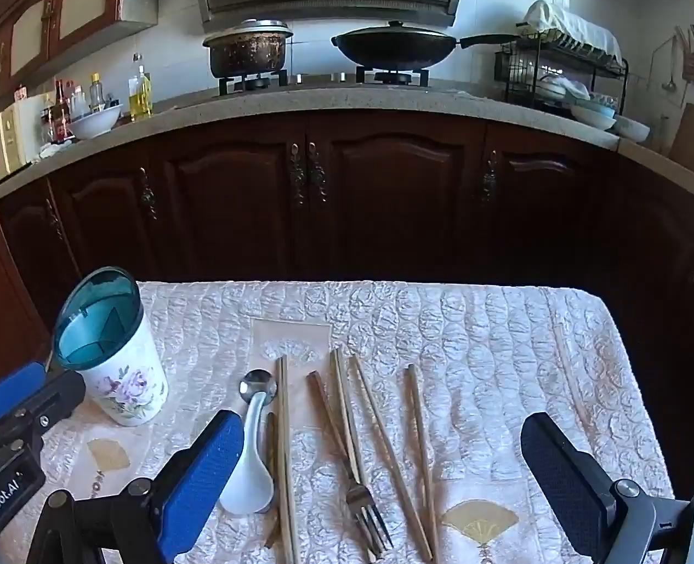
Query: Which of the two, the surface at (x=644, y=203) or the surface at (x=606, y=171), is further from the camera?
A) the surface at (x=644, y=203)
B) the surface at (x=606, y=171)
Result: B
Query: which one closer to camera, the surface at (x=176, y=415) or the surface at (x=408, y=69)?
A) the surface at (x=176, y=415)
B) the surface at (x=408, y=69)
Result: A
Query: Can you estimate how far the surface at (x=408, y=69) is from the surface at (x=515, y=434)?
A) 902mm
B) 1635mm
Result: A
